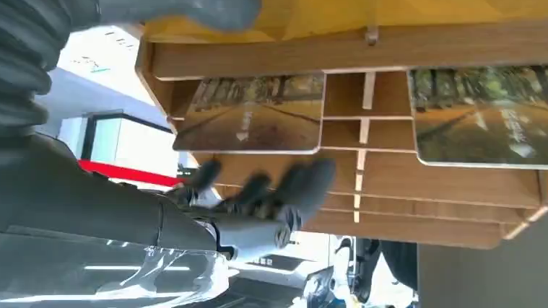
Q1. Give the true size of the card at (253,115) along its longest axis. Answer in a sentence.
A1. The object referred to as the card at (253,115) is roughly 2.1 inches long.

